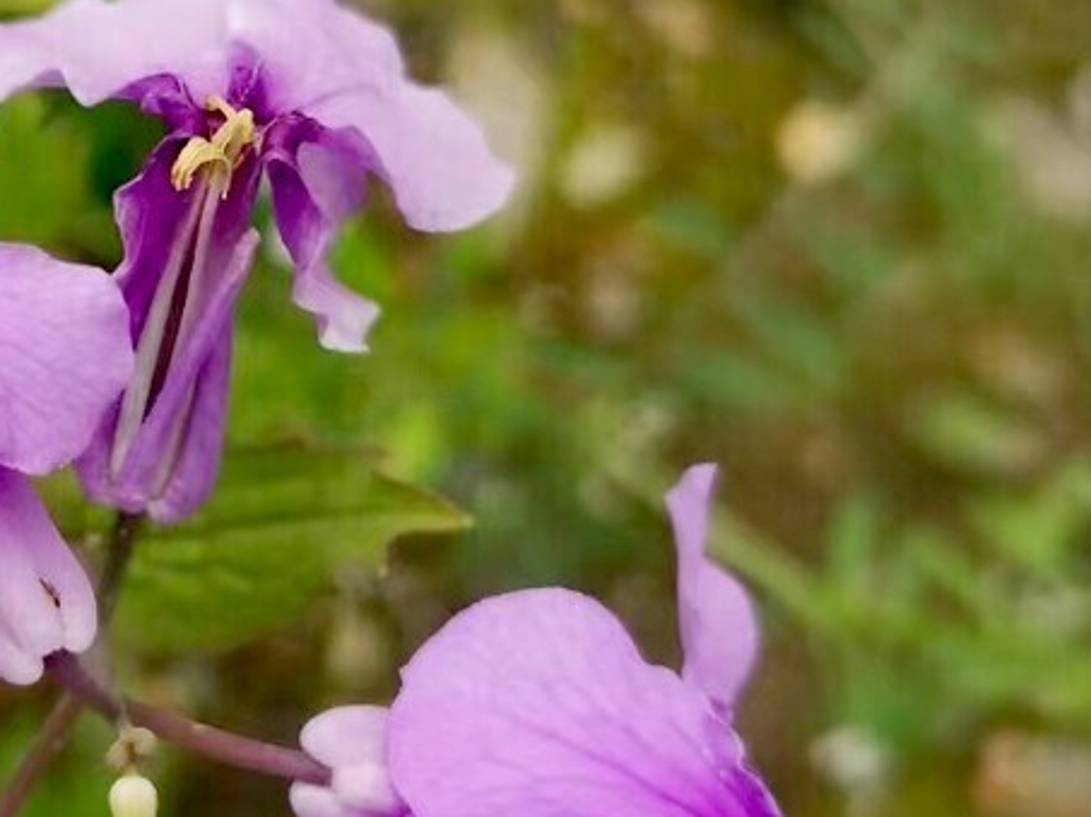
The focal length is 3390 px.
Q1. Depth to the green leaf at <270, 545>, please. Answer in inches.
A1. 8.0 in.

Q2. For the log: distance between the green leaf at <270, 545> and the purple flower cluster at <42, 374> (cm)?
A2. 3.0 cm.

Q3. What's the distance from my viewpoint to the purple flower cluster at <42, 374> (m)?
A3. 0.178 m.

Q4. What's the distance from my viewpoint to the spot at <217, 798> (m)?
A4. 0.362 m.

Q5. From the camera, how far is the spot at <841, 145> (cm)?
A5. 37.1 cm.

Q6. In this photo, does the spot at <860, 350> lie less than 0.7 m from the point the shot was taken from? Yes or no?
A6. Yes.

